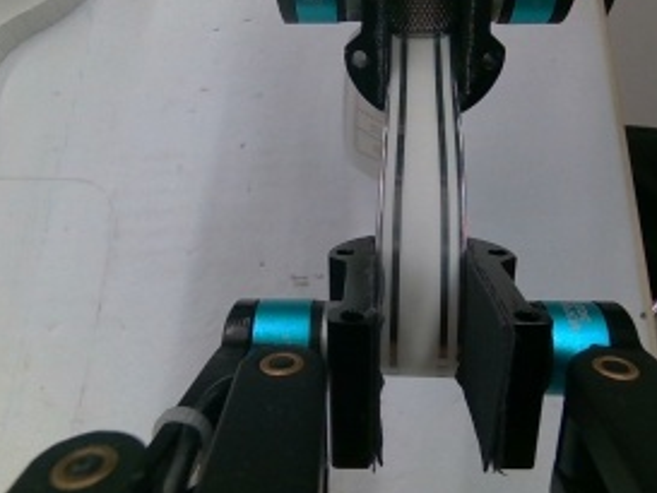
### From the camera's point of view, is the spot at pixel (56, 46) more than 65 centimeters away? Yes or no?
No.

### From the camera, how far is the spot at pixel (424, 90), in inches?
~3.8 inches.

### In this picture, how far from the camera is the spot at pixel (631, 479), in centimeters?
~4.7 centimeters.

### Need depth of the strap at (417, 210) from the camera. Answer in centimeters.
~8.9 centimeters.

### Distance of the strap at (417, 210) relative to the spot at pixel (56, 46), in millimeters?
~317 millimeters.

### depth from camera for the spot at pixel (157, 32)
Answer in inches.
~12.6 inches.

